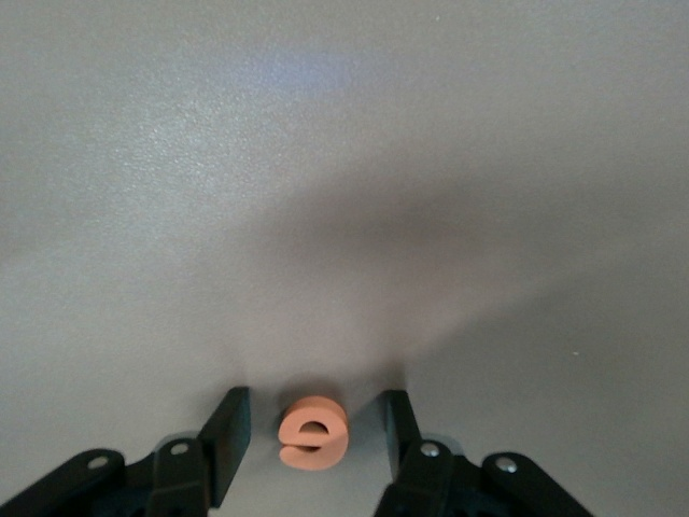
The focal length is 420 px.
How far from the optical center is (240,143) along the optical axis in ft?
0.453

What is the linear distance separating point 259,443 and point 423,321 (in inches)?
3.04

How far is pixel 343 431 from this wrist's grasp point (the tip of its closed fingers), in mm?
19

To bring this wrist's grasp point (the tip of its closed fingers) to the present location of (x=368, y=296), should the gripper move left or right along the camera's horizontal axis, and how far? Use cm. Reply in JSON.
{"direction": "right", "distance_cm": 1.8}

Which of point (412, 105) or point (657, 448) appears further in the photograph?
point (657, 448)

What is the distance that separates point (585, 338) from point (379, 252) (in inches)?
3.22

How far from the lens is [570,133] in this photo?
0.452 ft

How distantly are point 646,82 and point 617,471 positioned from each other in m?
0.142

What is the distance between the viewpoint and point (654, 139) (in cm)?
13.8

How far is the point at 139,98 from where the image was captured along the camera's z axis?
0.444 ft

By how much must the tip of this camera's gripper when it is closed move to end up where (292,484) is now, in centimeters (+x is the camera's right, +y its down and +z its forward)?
(-1.0, 2.7, -0.3)

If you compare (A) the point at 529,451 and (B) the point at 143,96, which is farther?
(A) the point at 529,451

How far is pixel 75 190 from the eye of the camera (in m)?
0.140

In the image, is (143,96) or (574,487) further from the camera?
(574,487)

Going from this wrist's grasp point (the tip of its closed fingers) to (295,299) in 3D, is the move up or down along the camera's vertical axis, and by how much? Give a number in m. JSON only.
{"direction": "up", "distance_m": 0.046}

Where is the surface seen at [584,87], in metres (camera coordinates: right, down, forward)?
(0.078, -0.056, 0.135)

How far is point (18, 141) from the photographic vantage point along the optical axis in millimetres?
138

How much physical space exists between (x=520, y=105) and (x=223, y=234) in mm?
108

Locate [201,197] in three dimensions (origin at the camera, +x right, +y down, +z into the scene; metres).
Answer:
(-0.049, -0.021, 0.141)

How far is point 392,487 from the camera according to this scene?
93 mm

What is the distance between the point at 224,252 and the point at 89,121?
61 mm

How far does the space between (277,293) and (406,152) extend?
66 mm

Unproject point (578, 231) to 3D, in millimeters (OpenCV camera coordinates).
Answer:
(80, -10, 143)

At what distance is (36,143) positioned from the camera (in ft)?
0.452

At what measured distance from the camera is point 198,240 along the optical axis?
5.65 inches
